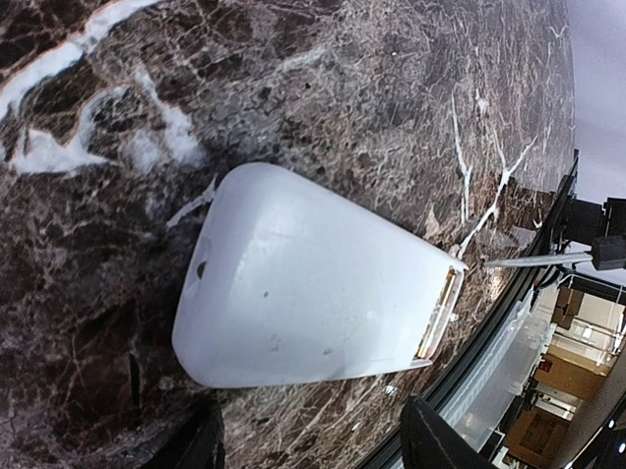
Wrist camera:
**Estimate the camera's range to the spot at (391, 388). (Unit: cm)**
16.5 centimetres, roughly.

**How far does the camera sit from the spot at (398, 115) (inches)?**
Close to 4.6 inches.

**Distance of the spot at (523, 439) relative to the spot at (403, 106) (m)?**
6.103 metres

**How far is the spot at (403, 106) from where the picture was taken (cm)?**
11.7 centimetres.

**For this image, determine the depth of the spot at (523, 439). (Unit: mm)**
The depth is 3994 millimetres.

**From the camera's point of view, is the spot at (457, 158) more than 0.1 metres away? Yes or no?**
yes

